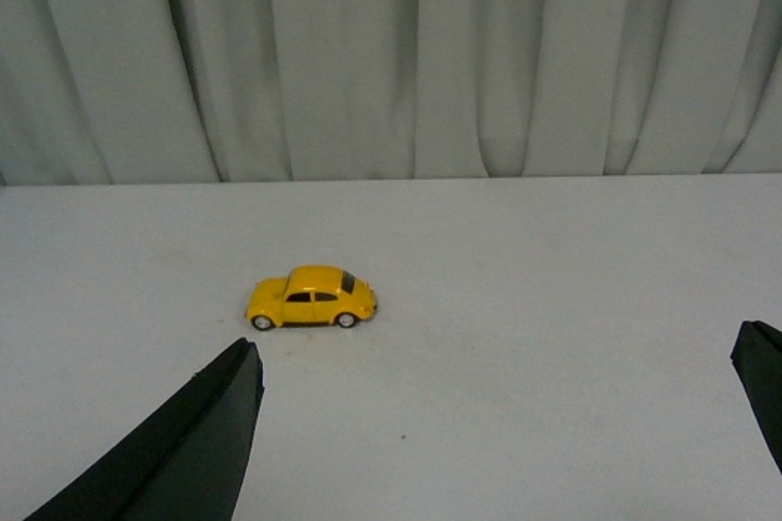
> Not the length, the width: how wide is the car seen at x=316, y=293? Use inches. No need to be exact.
Probably around 2 in.
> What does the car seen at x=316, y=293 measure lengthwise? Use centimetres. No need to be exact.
Roughly 10 cm at its longest.
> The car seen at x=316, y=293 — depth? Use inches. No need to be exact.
Roughly 17 in.
